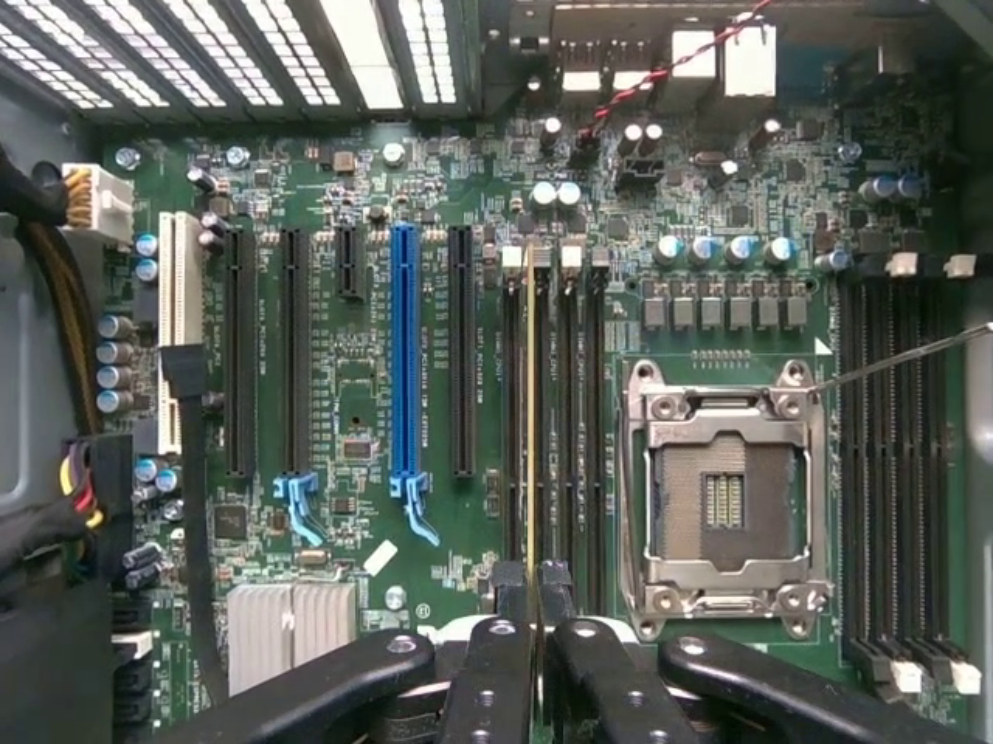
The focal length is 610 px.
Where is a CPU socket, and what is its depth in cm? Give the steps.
Pixel: (722, 464)
Edges: (725, 386), (725, 617)
Span in the image = 617 - 386 = 231 px
Actual span ≈ 8.4 cm
Distance = focal length × actual span / span in the image = 610 × 8.4 / 231 = 22.2 cm
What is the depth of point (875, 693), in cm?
21.0
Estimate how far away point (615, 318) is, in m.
0.228
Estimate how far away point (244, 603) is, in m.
0.218
